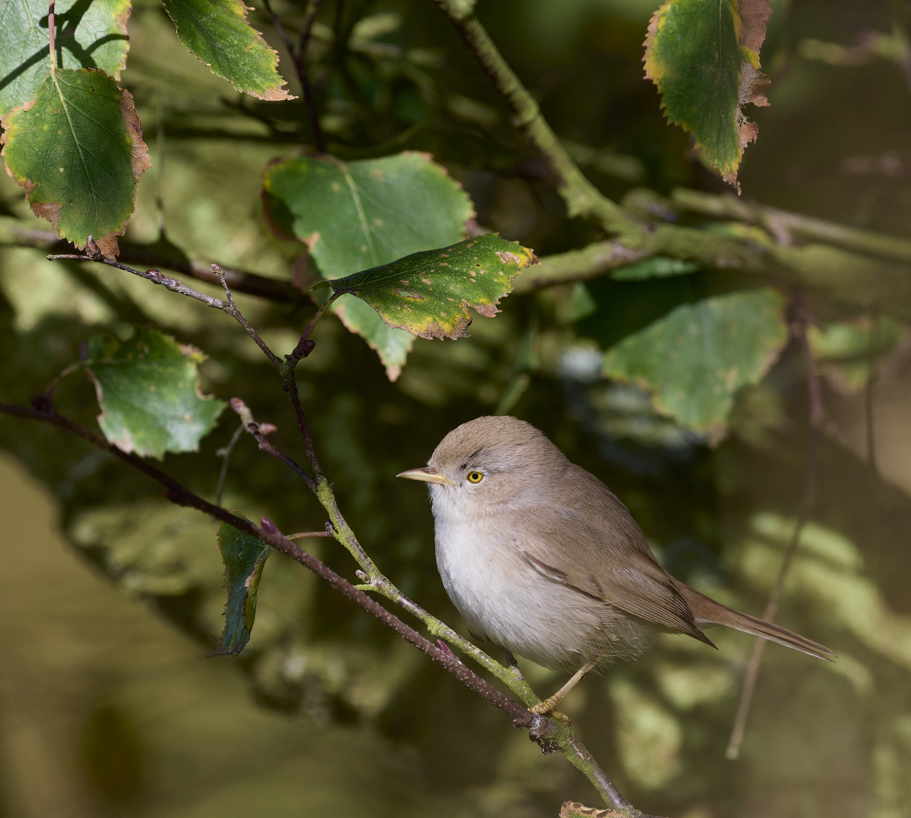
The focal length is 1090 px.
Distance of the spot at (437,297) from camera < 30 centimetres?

Yes.

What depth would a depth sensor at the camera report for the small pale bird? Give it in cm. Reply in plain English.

26.4 centimetres from the camera.

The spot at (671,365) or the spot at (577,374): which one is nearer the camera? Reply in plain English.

The nearer one is the spot at (671,365).

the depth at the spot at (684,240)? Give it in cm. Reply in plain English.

Roughly 31.9 centimetres from the viewpoint.

